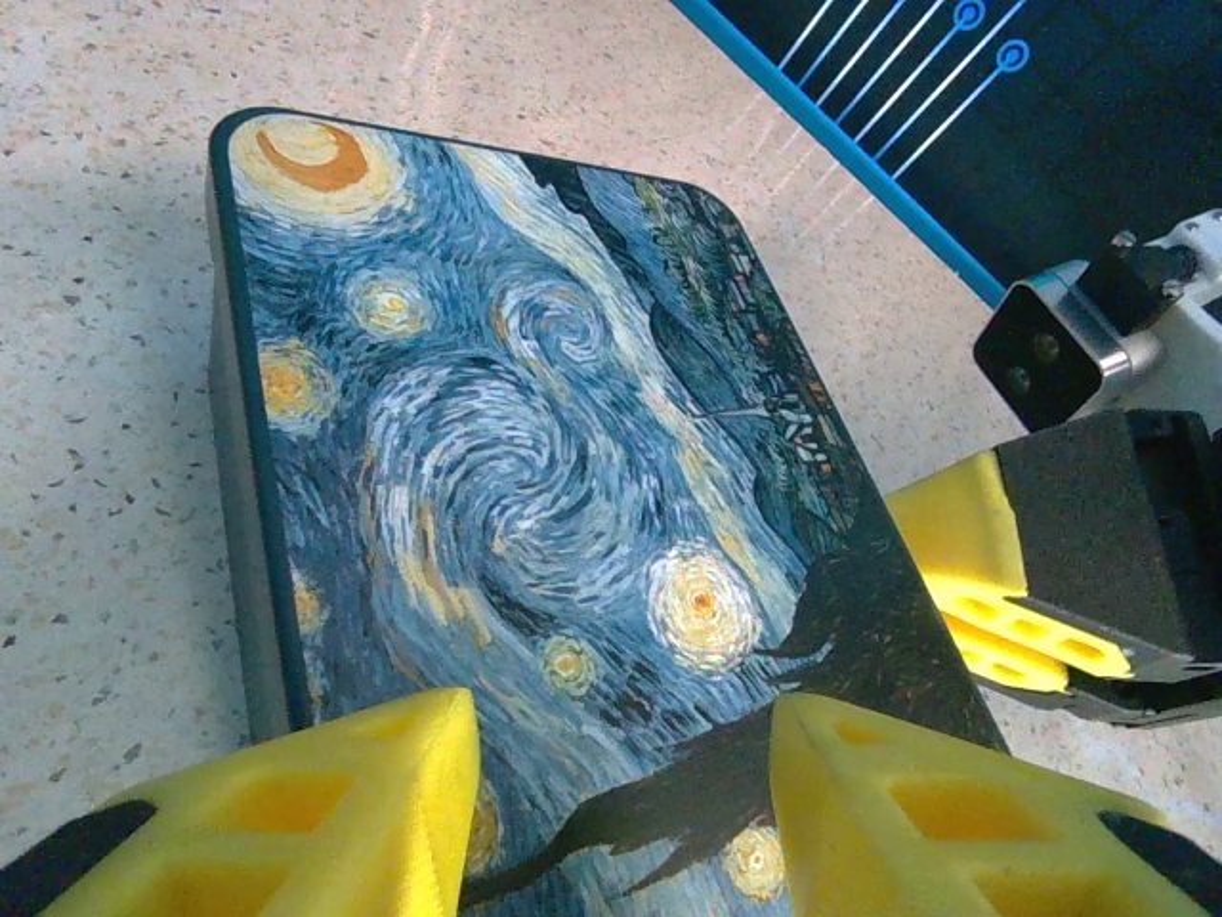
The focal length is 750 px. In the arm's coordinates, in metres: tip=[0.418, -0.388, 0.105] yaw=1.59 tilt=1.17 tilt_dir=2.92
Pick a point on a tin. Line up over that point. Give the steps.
Tin: pixel (554, 421)
Going straight down, the gripper lands at: (556, 764)
Offset right in the picture ≈ -0.005 m
Offset up in the picture ≈ 0.060 m
Picture right, in the arm's axes = (cos(yaw), sin(yaw)) = (cos(1.59), sin(1.59)) = (-0.019, 1.000)
Picture up, in the arm's axes = (-sin(yaw), cos(yaw)) = (-1.000, -0.019)
Move = offset right × picture right + offset up × picture up = -0.005 × (-0.019, 1.000) + 0.060 × (-1.000, -0.019) = (-0.060, -0.006) m
Target = tip + move = (0.418, -0.388) + (-0.060, -0.006) = (0.358, -0.394) m
Distance to move = √((-0.060)² + (-0.006)²) = 0.060 m
Lined up already (within 0.02 m)? 0.060 ≥ 0.02, so no
